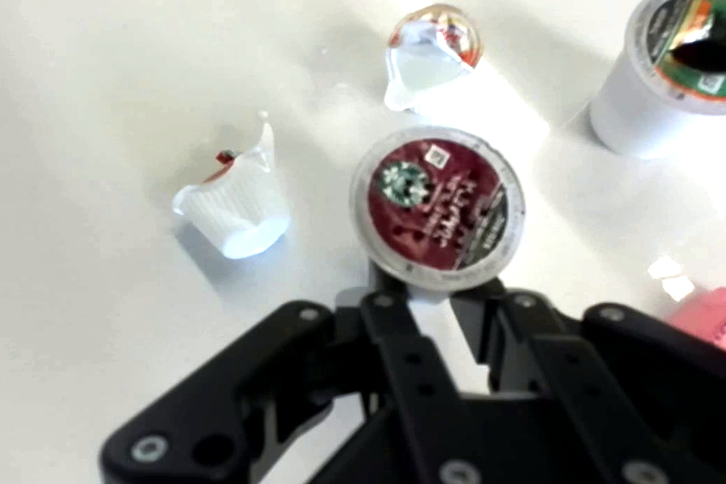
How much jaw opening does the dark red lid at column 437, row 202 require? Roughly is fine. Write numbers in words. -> two inches
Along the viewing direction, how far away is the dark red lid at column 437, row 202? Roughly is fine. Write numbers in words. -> six inches
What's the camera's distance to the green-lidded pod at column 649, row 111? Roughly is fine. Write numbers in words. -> seven inches
